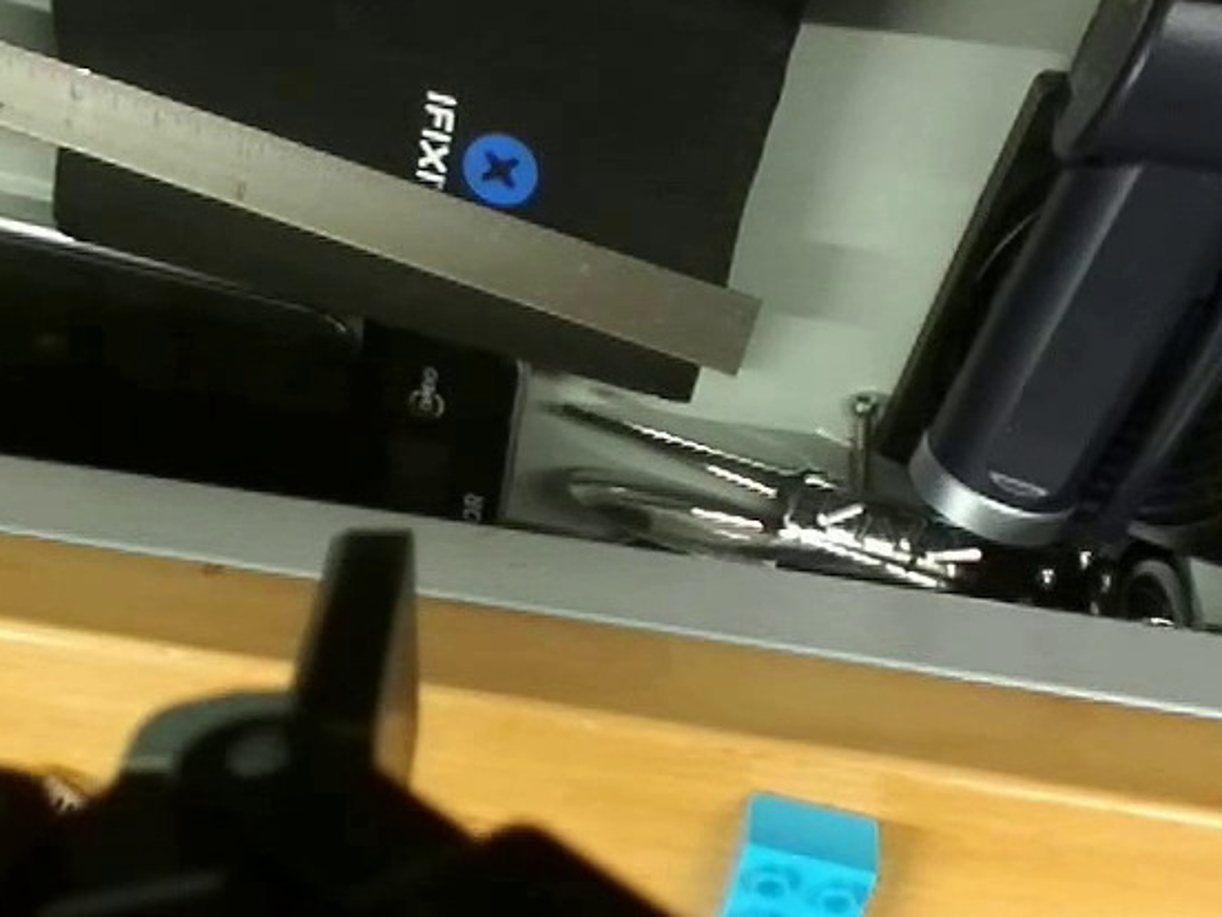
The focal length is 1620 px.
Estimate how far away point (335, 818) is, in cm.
10.6
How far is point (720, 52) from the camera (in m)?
0.396
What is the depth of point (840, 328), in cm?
48.7
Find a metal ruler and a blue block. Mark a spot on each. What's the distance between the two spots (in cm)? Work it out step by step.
Metal ruler: pixel (359, 207), depth ≈ 45.6 cm
Blue block: pixel (802, 878), depth ≈ 38.4 cm
Difference in the image plane ≈ 20.7 cm
Depth difference = 45.6 - 38.4 = 7.2 cm
Straight-line distance = √(difference in the image plane² + depth difference²) = √(20.7² + 7.2²) = 21.9 cm
